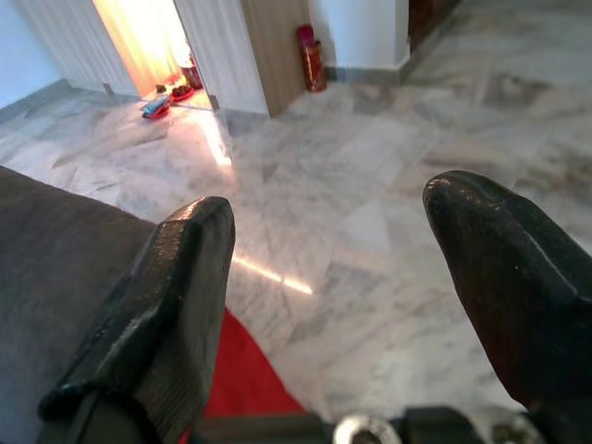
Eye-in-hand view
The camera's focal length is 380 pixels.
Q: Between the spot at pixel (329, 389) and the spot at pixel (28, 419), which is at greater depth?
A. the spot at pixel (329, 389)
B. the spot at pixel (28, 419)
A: A. the spot at pixel (329, 389)
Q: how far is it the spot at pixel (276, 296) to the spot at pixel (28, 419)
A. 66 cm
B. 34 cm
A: A. 66 cm
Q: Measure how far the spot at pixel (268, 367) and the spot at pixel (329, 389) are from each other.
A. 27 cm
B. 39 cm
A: B. 39 cm
